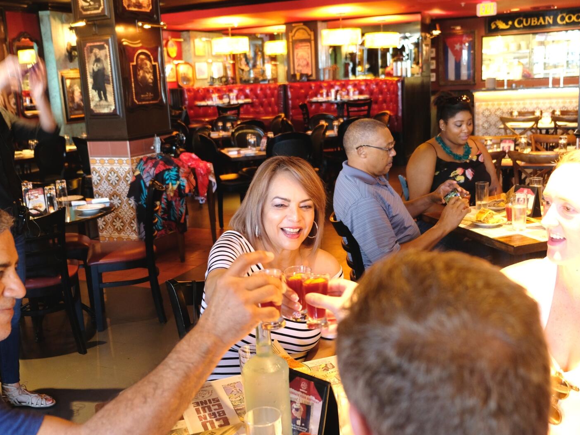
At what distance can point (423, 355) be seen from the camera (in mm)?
629

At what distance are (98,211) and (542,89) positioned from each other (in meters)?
9.22

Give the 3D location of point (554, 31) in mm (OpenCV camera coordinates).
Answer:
(6702, -4711, 14944)

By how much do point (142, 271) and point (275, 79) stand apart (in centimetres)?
1216

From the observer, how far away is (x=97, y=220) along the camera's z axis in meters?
6.29

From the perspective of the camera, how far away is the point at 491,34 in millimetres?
15271

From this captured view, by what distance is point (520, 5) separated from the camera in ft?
44.0

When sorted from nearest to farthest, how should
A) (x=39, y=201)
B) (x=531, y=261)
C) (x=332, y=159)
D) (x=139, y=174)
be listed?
(x=531, y=261), (x=39, y=201), (x=139, y=174), (x=332, y=159)

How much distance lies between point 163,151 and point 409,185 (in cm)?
298

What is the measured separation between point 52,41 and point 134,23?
5943mm

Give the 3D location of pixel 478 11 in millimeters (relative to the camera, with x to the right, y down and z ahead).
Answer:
(3607, -3943, 11287)

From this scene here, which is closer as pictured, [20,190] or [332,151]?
[20,190]

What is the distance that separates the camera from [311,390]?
124cm

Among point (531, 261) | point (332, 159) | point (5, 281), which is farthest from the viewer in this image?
point (332, 159)

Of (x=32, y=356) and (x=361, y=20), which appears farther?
(x=361, y=20)

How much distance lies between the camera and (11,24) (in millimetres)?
10413

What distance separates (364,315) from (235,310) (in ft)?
1.92

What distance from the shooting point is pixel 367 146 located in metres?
3.26

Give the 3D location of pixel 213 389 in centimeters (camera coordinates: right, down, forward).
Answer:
(-21, 47, 161)

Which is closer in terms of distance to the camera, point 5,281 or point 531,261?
point 5,281

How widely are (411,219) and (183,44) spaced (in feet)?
44.3

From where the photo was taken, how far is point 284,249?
2278 millimetres

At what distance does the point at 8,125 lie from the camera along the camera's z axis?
12.0 feet
